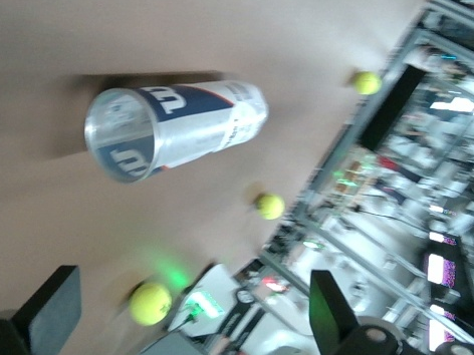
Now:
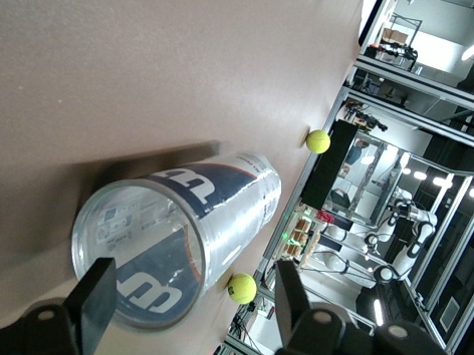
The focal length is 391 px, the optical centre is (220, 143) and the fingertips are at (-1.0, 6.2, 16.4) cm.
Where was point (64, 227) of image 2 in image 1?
[80, 115]
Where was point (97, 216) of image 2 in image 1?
[105, 108]
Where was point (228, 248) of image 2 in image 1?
[181, 145]
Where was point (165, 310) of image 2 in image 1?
[137, 175]
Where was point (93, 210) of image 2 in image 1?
[101, 103]
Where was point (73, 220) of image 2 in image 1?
[86, 111]
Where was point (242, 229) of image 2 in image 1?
[200, 137]
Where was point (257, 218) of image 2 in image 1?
[221, 133]
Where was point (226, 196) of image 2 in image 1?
[193, 112]
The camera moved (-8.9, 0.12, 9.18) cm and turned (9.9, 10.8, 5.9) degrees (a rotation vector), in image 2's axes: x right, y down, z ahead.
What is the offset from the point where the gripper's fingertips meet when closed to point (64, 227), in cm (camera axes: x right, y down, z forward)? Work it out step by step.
In image 1: (80, 115)
Lens distortion: small
Without the rotation = (80, 115) rotated by (-9.9, -10.8, -5.9) degrees = (-10, 204)
Parallax in x = -10 − 64 = -74 px
Pixels from centre = -10 − 220 = -230 px
Depth = (focal length × move right − pixels from centre × move ahead) ÷ parallax = (391 × (-8.9) − (-230) × 9.18) ÷ (-74) = (-3479.9 − (-2111.4)) ÷ (-74) = -1368.5 ÷ (-74) = 18.5 cm
Right of the camera = (x − centre x) × depth ÷ focal length = (64 − 220) × 18.5 ÷ 391 = -7.4 cm
Down from the camera = (y − centre y) × depth ÷ focal length = (227 − 143) × 18.5 ÷ 391 = 4.0 cm
Offset = (right, down, depth) − fingertips = (-7.4, 4.0, 18.5) − (-1.0, 6.2, 16.4) = (-6.4, -2.2, 2.1) cm
Between the fingers? no
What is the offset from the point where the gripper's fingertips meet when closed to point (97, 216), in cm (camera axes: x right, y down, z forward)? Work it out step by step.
In image 1: (105, 108)
Lens distortion: small
Without the rotation = (105, 108) rotated by (-9.9, -10.8, -5.9) degrees = (19, 193)
Parallax in x = 19 − 97 = -78 px
Pixels from centre = 19 − 220 = -201 px
Depth = (focal length × move right − pixels from centre × move ahead) ÷ parallax = (391 × (-8.9) − (-201) × 9.18) ÷ (-78) = (-3479.9 − (-1845.18)) ÷ (-78) = -1634.72 ÷ (-78) = 21.0 cm
Right of the camera = (x − centre x) × depth ÷ focal length = (97 − 220) × 21.0 ÷ 391 = -6.6 cm
Down from the camera = (y − centre y) × depth ÷ focal length = (216 − 143) × 21.0 ÷ 391 = 3.9 cm
Offset = (right, down, depth) − fingertips = (-6.6, 3.9, 21.0) − (-1.0, 6.2, 16.4) = (-5.6, -2.3, 4.6) cm
Between the fingers? no
